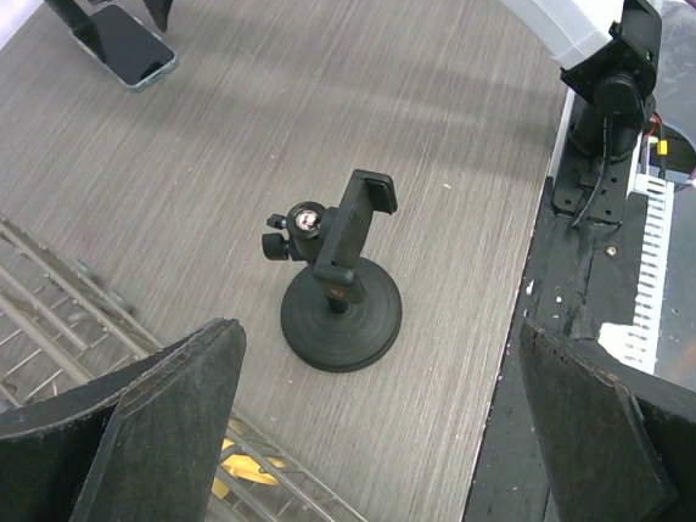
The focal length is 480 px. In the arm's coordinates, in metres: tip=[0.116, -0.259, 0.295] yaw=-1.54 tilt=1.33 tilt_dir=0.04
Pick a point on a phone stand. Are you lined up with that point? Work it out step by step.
Phone stand: pixel (342, 321)
Spot straight below the gripper: (399, 439)
Error right in the image ≈ -0.048 m
Error up in the image ≈ 0.099 m
Image right, in the arm's axes = (cos(yaw), sin(yaw)) = (cos(-1.54), sin(-1.54)) = (0.031, -1.000)
Image up, in the arm's axes = (-sin(yaw), cos(yaw)) = (1.000, 0.031)
Move = error right × image right + error up × image up = -0.048 × (0.031, -1.000) + 0.099 × (1.000, 0.031) = (0.098, 0.051) m
Goal = tip + move = (0.116, -0.259) + (0.098, 0.051) = (0.214, -0.208) m
Distance to move = √(0.098² + 0.051²) = 0.110 m
Lined up (within 0.02 m)? 0.110 ≥ 0.02, so no
